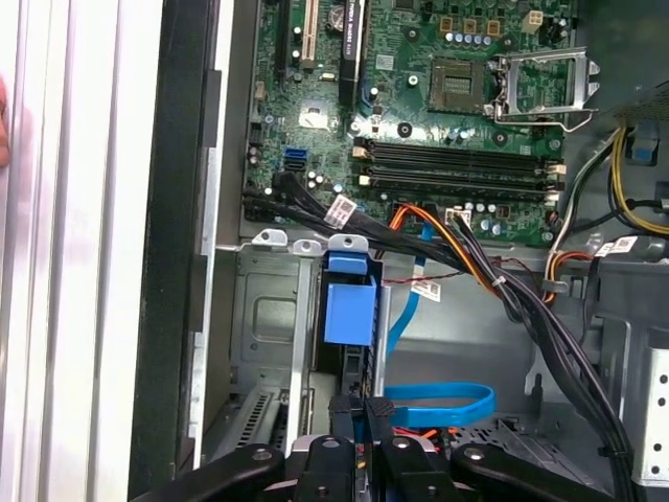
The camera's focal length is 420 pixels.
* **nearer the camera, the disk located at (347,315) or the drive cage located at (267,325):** disk
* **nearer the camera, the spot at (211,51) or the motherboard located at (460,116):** spot at (211,51)
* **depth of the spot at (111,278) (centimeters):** 34.2
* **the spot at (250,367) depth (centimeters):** 33.7
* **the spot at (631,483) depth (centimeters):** 20.4
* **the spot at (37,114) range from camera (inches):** 13.4
